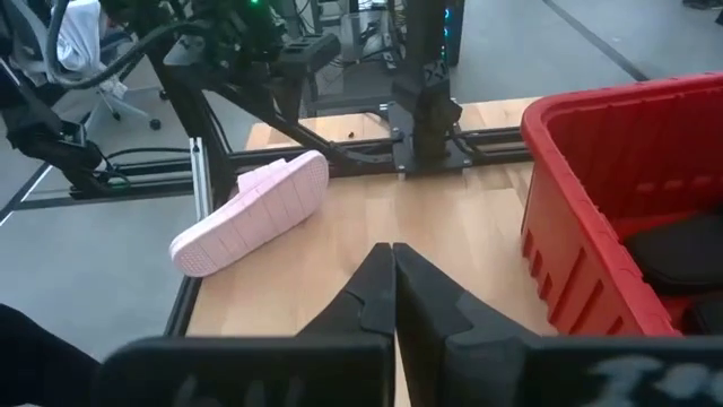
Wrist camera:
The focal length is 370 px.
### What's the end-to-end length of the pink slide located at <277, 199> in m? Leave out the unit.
0.241

